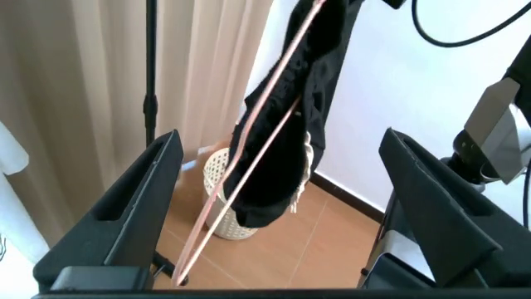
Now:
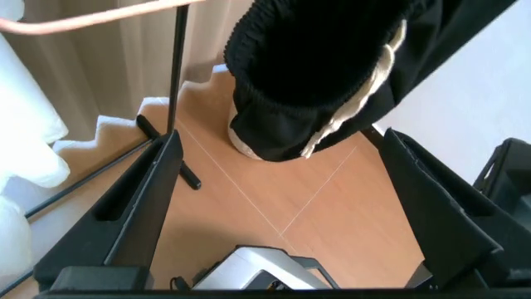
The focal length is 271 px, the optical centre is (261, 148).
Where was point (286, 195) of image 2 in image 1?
[272, 268]
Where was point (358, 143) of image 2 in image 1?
[325, 200]
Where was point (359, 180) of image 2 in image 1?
[336, 236]
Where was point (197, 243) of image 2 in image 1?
out of view
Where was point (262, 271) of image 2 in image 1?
out of view
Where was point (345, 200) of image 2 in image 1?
[329, 258]
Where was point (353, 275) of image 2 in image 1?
out of view
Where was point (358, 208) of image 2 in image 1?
[342, 263]
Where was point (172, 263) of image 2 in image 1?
out of view
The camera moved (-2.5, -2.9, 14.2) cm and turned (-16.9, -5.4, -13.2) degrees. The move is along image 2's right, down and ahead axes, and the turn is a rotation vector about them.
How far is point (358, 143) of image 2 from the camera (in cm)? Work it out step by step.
Same point in image 1: (325, 200)
Lens distortion: small
With the camera's turn undone = (325, 200) rotated by (16.9, 5.4, 13.2) degrees = (346, 137)
Disparity in x = 346 − 358 = -12 px
Pixels from centre = 346 − 261 = 85 px
Depth = (focal length × move right − pixels from centre × move ahead) ÷ disparity = (271 × (-2.5) − 85 × 14.2) ÷ (-12) = (-677.5 − 1207) ÷ (-12) = -1884.5 ÷ (-12) = 157.0 cm
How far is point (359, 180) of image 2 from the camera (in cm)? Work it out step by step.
Same point in image 1: (336, 236)
Lens distortion: small
With the camera's turn undone = (336, 236) rotated by (16.9, 5.4, 13.2) degrees = (346, 172)
Disparity in x = 346 − 359 = -13 px
Pixels from centre = 346 − 261 = 85 px
Depth = (focal length × move right − pixels from centre × move ahead) ÷ disparity = (271 × (-2.5) − 85 × 14.2) ÷ (-13) = (-677.5 − 1207) ÷ (-13) = -1884.5 ÷ (-13) = 145.0 cm
